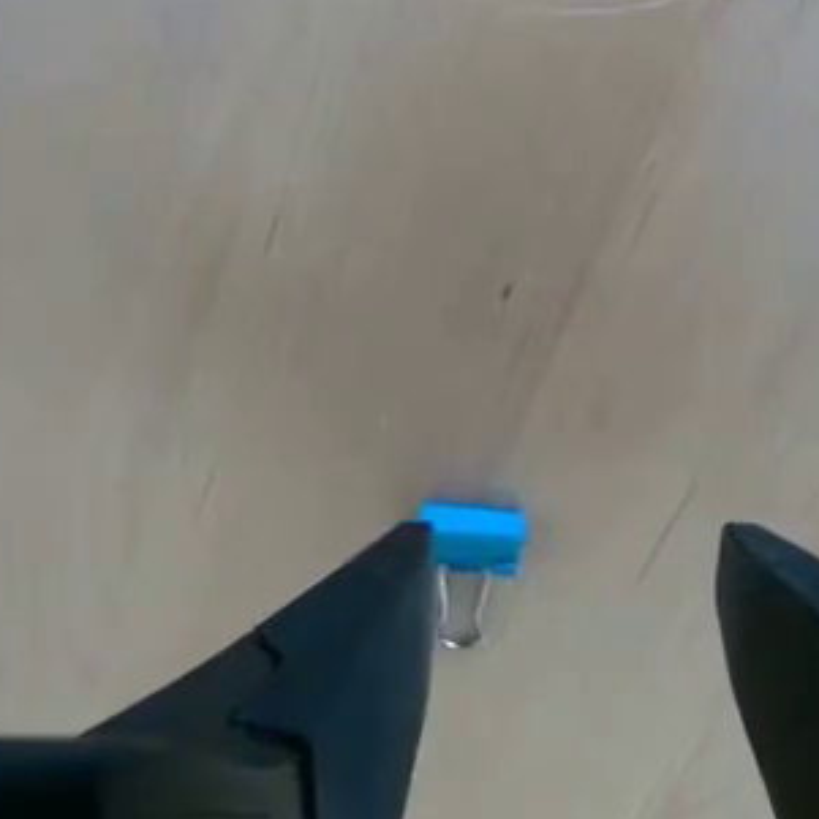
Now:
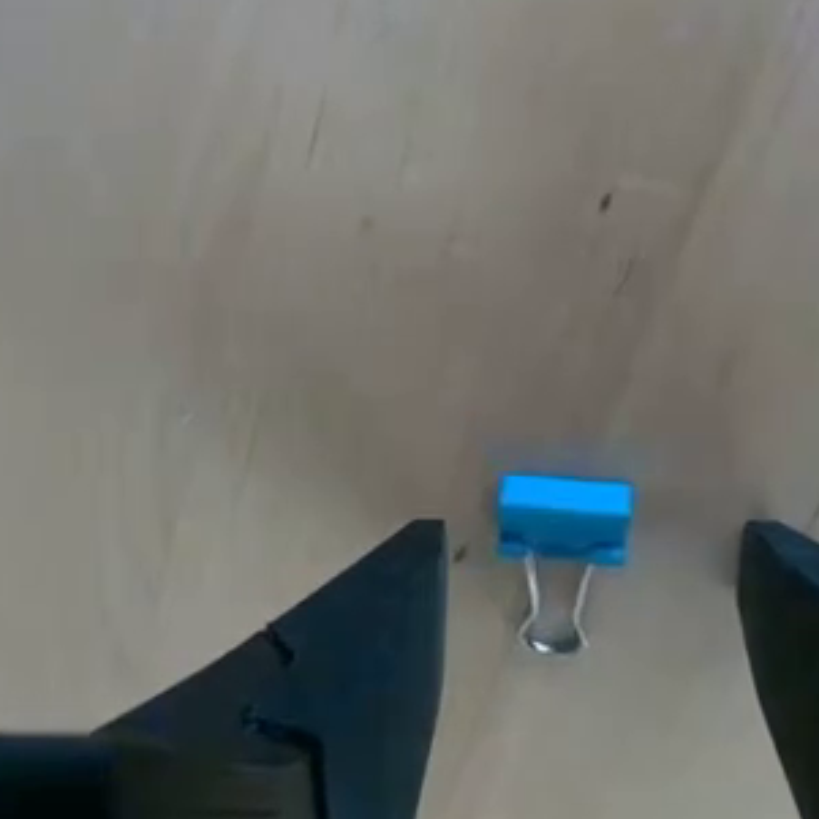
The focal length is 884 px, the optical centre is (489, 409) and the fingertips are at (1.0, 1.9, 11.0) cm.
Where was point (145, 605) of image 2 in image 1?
[106, 617]
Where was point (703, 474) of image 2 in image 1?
[579, 498]
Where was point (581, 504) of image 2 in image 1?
[483, 528]
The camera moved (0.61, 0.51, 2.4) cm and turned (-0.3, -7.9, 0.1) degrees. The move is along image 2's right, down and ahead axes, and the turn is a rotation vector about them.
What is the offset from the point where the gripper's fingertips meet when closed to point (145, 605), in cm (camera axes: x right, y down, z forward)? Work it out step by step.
Same point in image 1: (106, 617)
Lens distortion: small
With the camera's turn undone = (106, 617) rotated by (0.3, 7.9, -0.1) degrees = (244, 603)
Shift in x = 244 − 145 = 99 px
Pixels from centre = 244 − 489 = -245 px
Depth = (focal length × move right − pixels from centre × move ahead) / shift = (884 × 0.61 − (-245) × 2.4) / 99 = (539.24 − (-588)) / 99 = 1127.24 / 99 = 11.4 cm
Right of the camera = (x − centre x) × depth / focal length = (145 − 489) × 11.4 / 884 = -4.4 cm
Down from the camera = (y − centre y) × depth / focal length = (605 − 409) × 11.4 / 884 = 2.5 cm
Offset = (right, down, depth) − fingertips = (-4.4, 2.5, 11.4) − (1.0, 1.9, 11.0) = (-5.4, 0.6, 0.4) cm
Between the fingers? no
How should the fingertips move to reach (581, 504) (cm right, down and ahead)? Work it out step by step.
Same point in image 1: (483, 528)
Lens distortion: small
With the camera's turn undone = (483, 528) rotated by (0.3, 7.9, -0.1) degrees = (606, 524)
Shift in x = 606 − 581 = 25 px
Pixels from centre = 606 − 489 = 117 px
Depth = (focal length × move right − pixels from centre × move ahead) / shift = (884 × 0.61 − 117 × 2.4) / 25 = (539.24 − 280.8) / 25 = 258.44 / 25 = 10.3 cm
Right of the camera = (x − centre x) × depth / focal length = (581 − 489) × 10.3 / 884 = 1.1 cm
Down from the camera = (y − centre y) × depth / focal length = (504 − 409) × 10.3 / 884 = 1.1 cm
Offset = (right, down, depth) − fingertips = (1.1, 1.1, 10.3) − (1.0, 1.9, 11.0) = (0.1, -0.8, -0.7) cm
Between the fingers? yes
